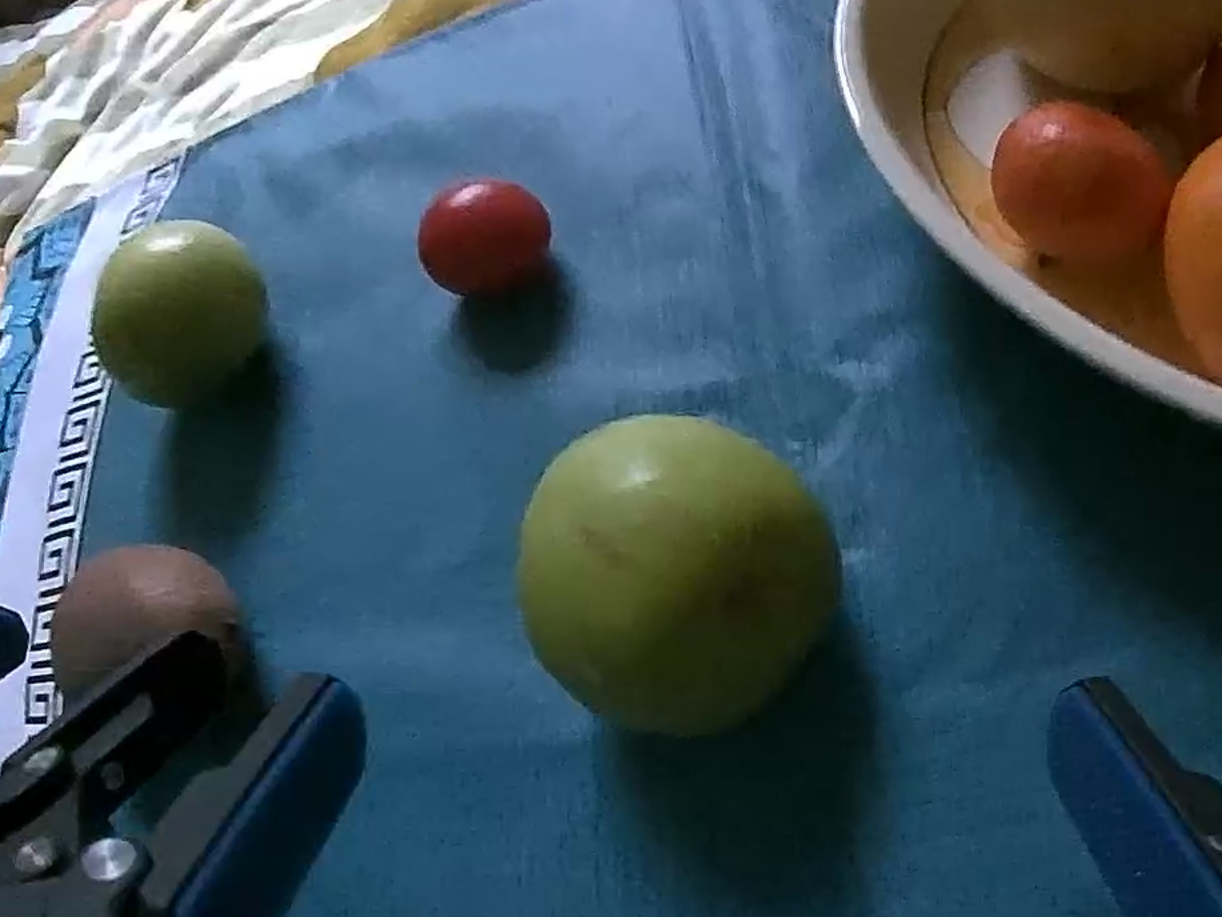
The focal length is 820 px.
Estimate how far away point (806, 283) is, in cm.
18.2
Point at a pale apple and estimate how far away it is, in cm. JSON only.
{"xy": [678, 563], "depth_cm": 11.6}
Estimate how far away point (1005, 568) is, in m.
0.147
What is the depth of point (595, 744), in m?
0.152
